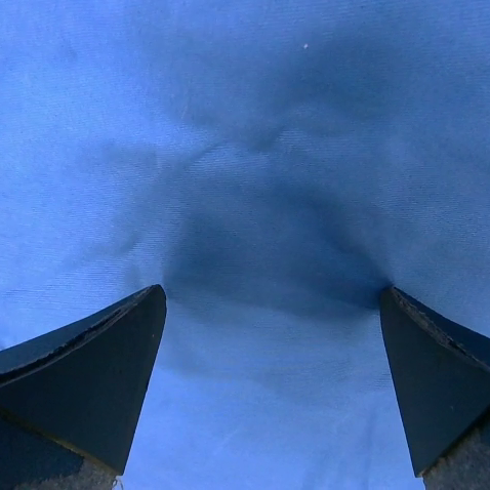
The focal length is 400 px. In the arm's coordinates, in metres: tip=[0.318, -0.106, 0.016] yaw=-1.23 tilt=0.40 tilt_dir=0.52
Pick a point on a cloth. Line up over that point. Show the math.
Cloth: pixel (289, 132)
Spot straight below the gripper: (273, 294)
Gap right in the image ≈ 0.006 m
Gap up in the image ≈ 0.059 m
Image right, in the arm's axes = (cos(yaw), sin(yaw)) = (cos(-1.23), sin(-1.23)) = (0.334, -0.942)
Image up, in the arm's axes = (-sin(yaw), cos(yaw)) = (0.942, 0.334)
Move = gap right × image right + gap up × image up = 0.006 × (0.334, -0.942) + 0.059 × (0.942, 0.334) = (0.058, 0.014) m
Goal = tip + move = (0.318, -0.106) + (0.058, 0.014) = (0.376, -0.092) m
Distance to move = √(0.058² + 0.014²) = 0.060 m
Lined up before the move (within 0.02 m)? 0.060 ≥ 0.02, so no
